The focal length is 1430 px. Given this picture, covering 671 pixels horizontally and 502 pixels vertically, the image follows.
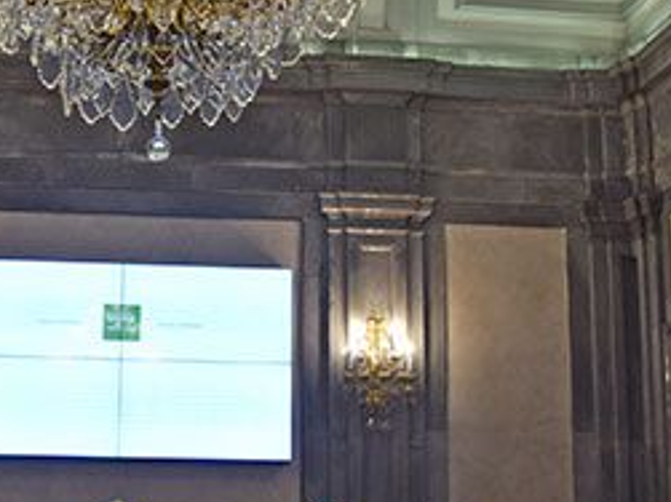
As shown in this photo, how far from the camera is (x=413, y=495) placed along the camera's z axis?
27.7 ft

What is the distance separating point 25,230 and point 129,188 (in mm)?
676

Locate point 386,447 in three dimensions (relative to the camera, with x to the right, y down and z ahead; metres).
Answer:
(0.30, 1.16, 8.44)

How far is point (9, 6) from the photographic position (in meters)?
5.55

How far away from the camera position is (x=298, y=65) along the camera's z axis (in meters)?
8.71

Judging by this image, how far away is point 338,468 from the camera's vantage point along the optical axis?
27.5 ft

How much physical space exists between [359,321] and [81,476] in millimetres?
1880

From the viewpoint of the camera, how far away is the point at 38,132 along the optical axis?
854 centimetres

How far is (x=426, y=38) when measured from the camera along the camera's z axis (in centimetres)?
918

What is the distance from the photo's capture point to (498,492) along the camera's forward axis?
28.4 feet

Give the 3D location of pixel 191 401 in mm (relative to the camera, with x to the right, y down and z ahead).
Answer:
(-839, 878, 8250)

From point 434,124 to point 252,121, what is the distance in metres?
1.16

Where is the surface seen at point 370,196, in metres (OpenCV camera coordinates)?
(0.21, -0.33, 8.68)

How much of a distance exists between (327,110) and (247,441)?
2.11 m

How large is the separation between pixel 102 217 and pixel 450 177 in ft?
7.14

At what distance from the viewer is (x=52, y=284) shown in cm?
828

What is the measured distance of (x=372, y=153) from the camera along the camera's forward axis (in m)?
8.83

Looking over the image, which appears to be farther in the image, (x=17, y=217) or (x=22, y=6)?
(x=17, y=217)

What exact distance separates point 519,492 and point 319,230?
198cm

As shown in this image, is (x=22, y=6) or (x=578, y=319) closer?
(x=22, y=6)
